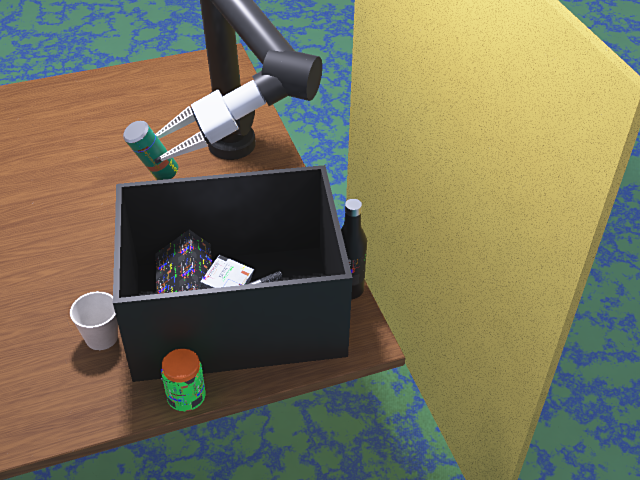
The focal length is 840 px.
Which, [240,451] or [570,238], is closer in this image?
[570,238]

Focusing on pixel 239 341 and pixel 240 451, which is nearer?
pixel 239 341

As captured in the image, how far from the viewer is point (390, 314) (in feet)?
9.017

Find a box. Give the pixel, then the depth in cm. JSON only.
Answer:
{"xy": [226, 274], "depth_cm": 157.9}

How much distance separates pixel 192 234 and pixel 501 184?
66.1 centimetres

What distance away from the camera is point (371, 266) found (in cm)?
282.8

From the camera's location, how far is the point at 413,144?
2.217 m

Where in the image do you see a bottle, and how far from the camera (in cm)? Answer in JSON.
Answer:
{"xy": [355, 245], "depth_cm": 157.9}

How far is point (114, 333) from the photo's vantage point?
5.165ft

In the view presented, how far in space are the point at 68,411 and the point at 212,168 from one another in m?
0.696

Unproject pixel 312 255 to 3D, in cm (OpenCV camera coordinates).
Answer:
(-1.6, 3.3, 176.3)

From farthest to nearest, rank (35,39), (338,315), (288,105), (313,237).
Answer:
1. (35,39)
2. (288,105)
3. (313,237)
4. (338,315)

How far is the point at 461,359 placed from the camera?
2242mm

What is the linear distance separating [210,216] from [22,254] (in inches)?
16.65

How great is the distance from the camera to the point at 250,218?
1.690 m

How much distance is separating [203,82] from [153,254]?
66.3 centimetres

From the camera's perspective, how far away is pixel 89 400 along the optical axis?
150.6cm

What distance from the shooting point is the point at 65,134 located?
204.9 cm

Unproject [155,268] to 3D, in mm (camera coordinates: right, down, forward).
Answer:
(-339, 59, 1732)
